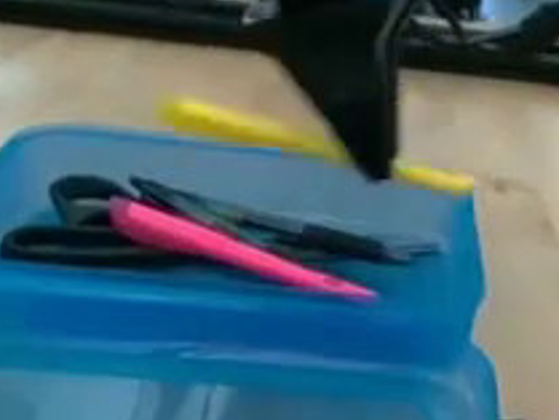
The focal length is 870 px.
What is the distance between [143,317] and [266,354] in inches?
1.87

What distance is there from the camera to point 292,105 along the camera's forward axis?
61.8 cm

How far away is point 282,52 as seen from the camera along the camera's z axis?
33.2 centimetres

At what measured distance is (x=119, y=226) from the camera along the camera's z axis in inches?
16.09

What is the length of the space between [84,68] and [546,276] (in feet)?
1.234

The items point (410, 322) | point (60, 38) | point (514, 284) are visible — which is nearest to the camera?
point (410, 322)

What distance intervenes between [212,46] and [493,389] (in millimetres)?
469

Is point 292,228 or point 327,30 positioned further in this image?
point 292,228

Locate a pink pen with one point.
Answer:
[223,247]

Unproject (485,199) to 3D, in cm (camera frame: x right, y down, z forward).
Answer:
(12.0, -0.7, 49.7)

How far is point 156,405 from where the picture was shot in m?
0.323

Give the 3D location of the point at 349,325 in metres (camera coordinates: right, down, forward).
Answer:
(0.026, 0.043, 0.322)

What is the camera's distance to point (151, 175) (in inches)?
17.83

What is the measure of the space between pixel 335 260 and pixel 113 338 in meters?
0.113

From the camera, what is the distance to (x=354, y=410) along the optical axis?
1.055 ft

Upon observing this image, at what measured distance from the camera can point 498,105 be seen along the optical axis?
65.1cm

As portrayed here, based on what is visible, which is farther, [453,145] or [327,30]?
[453,145]

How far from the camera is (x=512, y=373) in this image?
0.349 m
